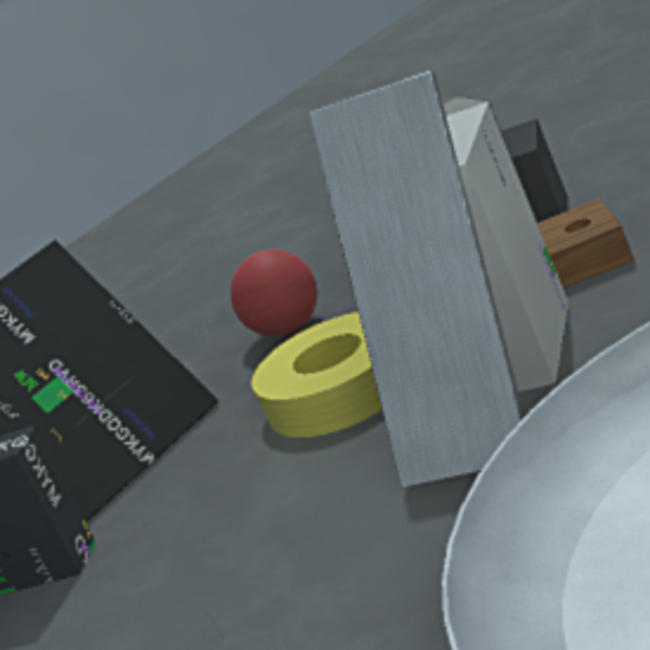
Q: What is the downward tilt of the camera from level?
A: About 22°
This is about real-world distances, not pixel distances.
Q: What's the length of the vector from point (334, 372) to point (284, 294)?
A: About 9.3 cm
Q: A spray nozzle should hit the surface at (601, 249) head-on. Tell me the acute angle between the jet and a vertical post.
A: About 89°
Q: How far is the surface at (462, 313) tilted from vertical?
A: About 29°
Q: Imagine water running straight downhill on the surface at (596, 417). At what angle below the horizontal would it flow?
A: About 39°
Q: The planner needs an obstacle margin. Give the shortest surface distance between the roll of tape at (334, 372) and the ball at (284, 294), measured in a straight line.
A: About 3.5 cm
